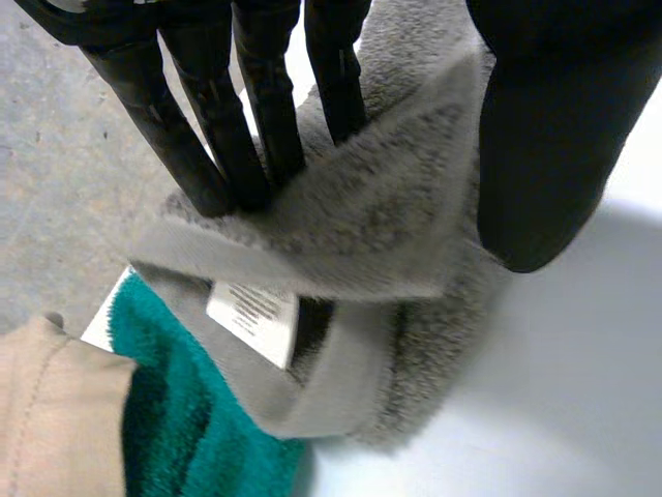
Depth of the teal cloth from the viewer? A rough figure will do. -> Approximately 6 inches.
